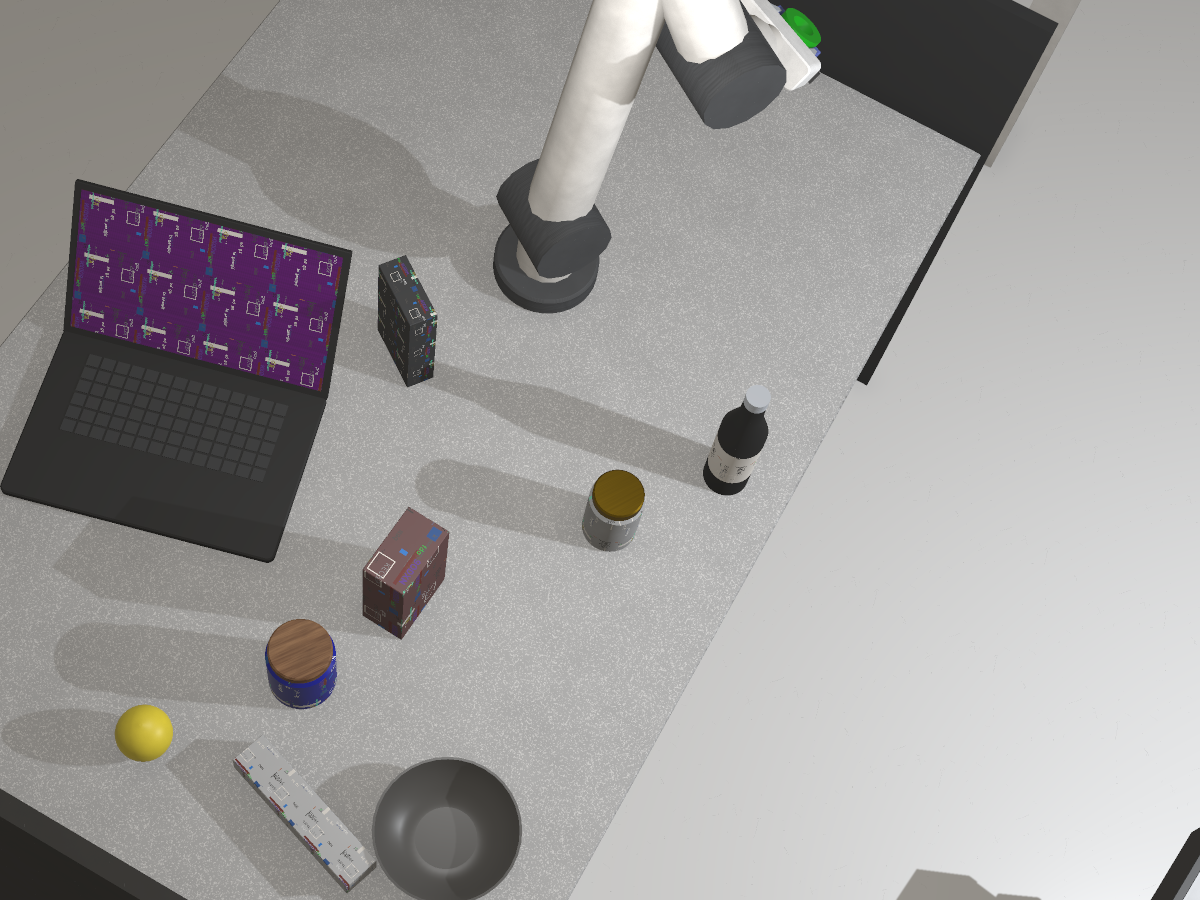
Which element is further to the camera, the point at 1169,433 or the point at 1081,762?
the point at 1169,433

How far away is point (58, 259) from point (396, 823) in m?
1.514

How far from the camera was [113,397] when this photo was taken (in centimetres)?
242.5

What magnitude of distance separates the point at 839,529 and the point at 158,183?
132.7 cm

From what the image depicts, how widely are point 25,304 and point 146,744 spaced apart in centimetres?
132.6

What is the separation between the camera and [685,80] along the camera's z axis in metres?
2.140

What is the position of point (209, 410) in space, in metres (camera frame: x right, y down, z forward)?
(-0.498, -0.050, 2.434)

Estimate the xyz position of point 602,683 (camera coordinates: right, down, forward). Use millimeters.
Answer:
(3, 288, 2352)

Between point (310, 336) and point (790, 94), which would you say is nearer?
point (310, 336)

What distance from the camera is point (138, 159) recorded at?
3.436 metres

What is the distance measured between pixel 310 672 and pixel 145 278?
564mm

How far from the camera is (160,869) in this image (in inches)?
86.59

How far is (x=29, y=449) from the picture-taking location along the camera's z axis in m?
2.384

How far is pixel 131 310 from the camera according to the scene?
242.8 centimetres

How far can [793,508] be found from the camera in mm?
3291

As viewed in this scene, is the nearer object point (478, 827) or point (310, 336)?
point (478, 827)

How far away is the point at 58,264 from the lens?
10.925ft
